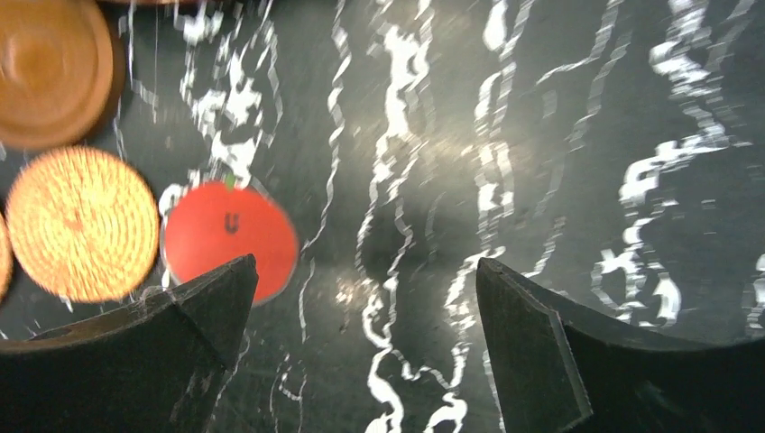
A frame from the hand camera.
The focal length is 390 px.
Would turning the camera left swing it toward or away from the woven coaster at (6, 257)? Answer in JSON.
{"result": "toward"}
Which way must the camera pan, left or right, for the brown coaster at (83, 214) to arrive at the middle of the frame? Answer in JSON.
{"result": "left"}
